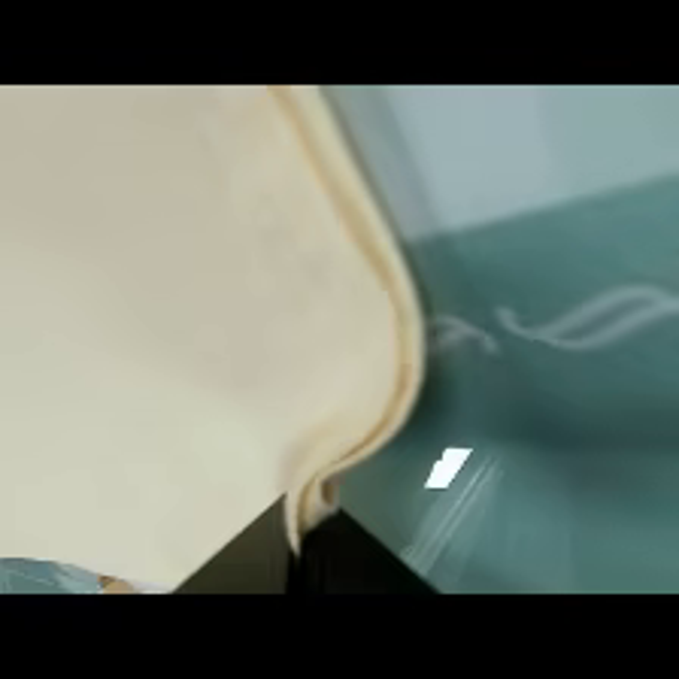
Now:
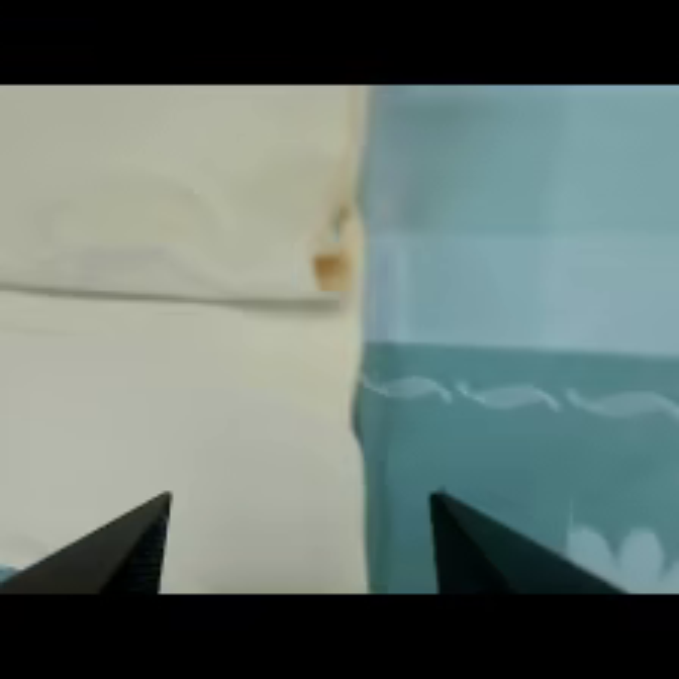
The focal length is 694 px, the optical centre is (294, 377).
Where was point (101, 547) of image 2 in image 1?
on the gripper
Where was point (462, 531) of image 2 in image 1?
on the gripper
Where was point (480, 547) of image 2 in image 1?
on the gripper
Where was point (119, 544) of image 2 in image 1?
on the gripper
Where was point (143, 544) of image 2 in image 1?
on the gripper
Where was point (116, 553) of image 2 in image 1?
on the gripper
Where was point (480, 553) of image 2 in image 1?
on the gripper
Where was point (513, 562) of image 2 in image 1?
on the gripper
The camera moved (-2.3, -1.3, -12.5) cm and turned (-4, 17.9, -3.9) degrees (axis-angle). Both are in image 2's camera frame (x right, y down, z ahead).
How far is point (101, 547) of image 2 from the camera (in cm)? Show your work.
Match in image 1: it moves with the camera, so can't triangulate
Depth: about 15.2 cm
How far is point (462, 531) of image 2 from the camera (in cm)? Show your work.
Match in image 1: it moves with the camera, so can't triangulate
Depth: about 16.9 cm
